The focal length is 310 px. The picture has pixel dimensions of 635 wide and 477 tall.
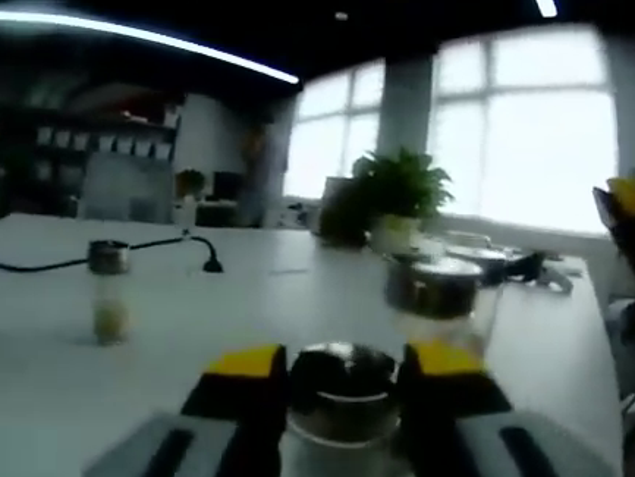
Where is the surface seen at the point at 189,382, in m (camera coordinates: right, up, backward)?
(-0.102, -0.114, -0.209)

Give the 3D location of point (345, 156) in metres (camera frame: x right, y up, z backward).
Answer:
(0.347, 1.041, -3.787)

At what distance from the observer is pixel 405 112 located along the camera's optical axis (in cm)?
304.5

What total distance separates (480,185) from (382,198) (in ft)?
6.021

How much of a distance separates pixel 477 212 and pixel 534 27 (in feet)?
6.206

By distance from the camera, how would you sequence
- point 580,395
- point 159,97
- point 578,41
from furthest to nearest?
point 159,97, point 578,41, point 580,395

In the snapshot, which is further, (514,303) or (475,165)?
(475,165)

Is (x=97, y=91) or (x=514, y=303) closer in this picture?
(x=514, y=303)

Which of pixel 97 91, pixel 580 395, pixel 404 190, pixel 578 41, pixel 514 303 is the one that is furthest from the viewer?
pixel 97 91

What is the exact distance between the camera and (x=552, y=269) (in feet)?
2.117

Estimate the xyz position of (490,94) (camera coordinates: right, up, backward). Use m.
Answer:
(1.560, 1.294, -2.240)

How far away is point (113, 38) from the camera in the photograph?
3.254 metres

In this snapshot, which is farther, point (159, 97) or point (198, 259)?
point (159, 97)

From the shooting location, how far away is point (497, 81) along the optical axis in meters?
2.163

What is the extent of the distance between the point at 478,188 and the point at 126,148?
16.643 feet

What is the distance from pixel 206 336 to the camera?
0.292 meters

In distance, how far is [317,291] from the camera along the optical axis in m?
0.516

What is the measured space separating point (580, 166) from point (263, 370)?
8.519 feet

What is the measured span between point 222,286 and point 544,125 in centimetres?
261.7

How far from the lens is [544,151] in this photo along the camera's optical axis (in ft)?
6.187

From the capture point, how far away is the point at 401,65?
307.5cm

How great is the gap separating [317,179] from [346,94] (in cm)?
125.0

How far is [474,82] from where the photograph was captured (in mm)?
2364
